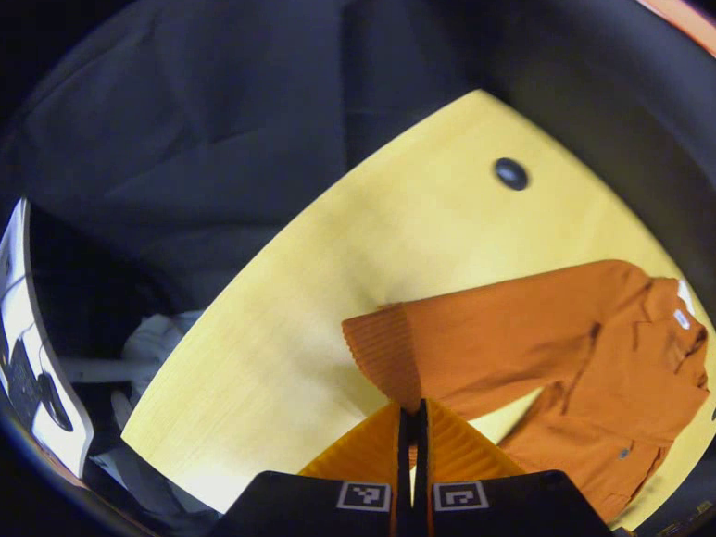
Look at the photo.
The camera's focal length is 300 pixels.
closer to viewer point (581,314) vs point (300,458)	Point (300,458).
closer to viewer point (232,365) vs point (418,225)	Point (232,365).
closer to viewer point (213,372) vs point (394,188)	Point (213,372).
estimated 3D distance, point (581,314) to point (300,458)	360 mm.
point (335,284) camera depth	282 mm.
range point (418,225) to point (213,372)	272 mm.
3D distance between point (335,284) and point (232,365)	137 mm.
